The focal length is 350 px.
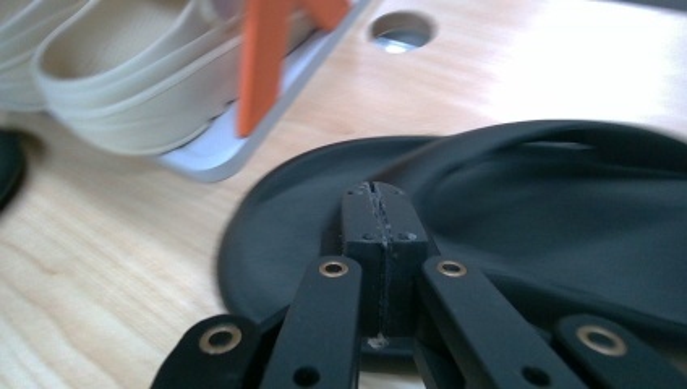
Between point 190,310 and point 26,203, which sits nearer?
point 190,310

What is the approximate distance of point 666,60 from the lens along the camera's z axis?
223mm

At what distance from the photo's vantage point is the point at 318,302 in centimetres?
6.3

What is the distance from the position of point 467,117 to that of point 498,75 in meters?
0.044

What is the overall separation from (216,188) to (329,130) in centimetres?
7.7

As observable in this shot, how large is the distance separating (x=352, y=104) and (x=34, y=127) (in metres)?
0.228

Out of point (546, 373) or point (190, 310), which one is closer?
point (546, 373)

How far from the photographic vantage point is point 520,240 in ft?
0.541

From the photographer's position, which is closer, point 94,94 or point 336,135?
point 94,94

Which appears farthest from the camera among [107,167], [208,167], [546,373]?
[107,167]

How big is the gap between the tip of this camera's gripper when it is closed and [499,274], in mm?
66

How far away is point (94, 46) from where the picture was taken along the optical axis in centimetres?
20.4

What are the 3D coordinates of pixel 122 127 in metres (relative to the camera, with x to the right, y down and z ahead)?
(-0.115, -0.035, 0.182)

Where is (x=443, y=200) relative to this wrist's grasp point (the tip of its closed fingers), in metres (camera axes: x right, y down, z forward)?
(0.041, -0.004, 0.062)

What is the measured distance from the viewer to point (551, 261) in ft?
0.510

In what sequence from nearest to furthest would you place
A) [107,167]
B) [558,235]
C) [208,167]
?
[558,235] < [208,167] < [107,167]

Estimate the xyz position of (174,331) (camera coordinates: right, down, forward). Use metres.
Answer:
(-0.079, 0.064, 0.164)

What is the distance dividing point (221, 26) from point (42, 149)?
0.514 feet

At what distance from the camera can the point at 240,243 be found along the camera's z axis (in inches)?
7.01

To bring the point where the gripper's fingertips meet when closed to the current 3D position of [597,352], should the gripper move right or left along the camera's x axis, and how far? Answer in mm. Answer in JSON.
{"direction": "right", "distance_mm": 29}

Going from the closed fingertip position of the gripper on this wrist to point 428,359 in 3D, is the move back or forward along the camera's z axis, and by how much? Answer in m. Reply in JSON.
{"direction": "back", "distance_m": 0.042}

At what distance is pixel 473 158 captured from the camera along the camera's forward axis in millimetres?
169

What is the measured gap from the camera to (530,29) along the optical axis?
0.253m

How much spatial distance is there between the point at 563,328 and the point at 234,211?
0.556 ft

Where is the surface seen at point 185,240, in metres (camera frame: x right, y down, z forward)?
(-0.085, 0.025, 0.189)

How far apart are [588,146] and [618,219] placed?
38 mm

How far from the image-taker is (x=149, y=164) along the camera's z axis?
22.1cm
